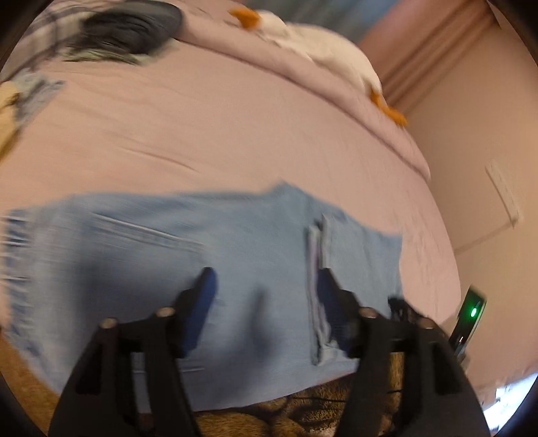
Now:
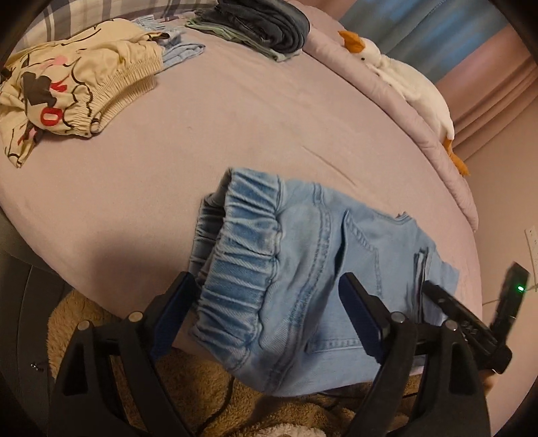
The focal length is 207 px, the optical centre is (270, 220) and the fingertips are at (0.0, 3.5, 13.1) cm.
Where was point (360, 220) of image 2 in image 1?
[148, 215]
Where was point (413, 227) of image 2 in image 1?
[298, 197]
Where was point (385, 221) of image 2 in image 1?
[224, 203]
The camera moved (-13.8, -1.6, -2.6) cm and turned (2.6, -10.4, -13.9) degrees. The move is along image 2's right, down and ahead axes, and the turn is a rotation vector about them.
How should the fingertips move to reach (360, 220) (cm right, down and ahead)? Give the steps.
Match in image 1: (148, 215)
Lens distortion: too large to triangulate
Depth ≈ 17.7 cm
Right of the camera ≈ 8.3 cm
Down from the camera ≈ 0.0 cm
From the fingertips = (right, down, depth) − fingertips = (8.3, 0.0, 17.7) − (0.0, 3.5, 13.1) = (8.3, -3.5, 4.6) cm
Between the fingers? no
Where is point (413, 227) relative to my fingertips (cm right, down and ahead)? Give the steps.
Match in image 1: (298, 197)
Lens distortion: too large to triangulate
Depth ≈ 24.9 cm
Right of the camera ≈ 20.9 cm
Down from the camera ≈ 1.1 cm
From the fingertips = (right, down, depth) − fingertips = (20.9, 1.1, 24.9) − (0.0, 3.5, 13.1) = (20.9, -2.4, 11.8) cm
Between the fingers? no
